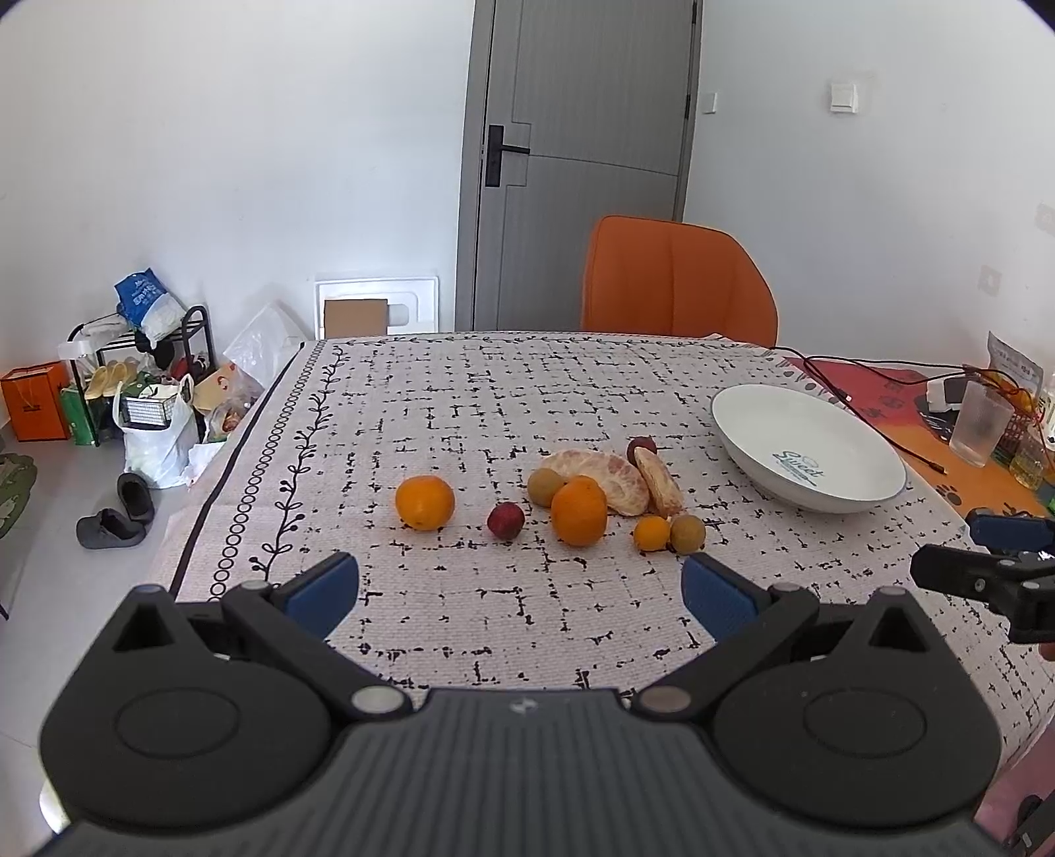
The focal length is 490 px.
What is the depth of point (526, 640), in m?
0.25
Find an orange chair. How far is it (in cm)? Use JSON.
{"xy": [675, 277], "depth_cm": 96.2}
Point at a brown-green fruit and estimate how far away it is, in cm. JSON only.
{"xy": [686, 534], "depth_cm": 30.5}
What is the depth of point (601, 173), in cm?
164.2
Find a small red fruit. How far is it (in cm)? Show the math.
Position in the image: (505, 520)
Endpoints: (496, 539), (514, 503)
Size in the image = sqrt((514 - 496)**2 + (539 - 503)**2) = 40 px
Real size ~ 2.6 cm
Depth = focal length * real size / size in the image = 490 * 2.6 / 40 = 31.9 cm
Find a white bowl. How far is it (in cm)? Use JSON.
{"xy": [857, 475], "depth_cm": 39.5}
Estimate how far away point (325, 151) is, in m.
1.41
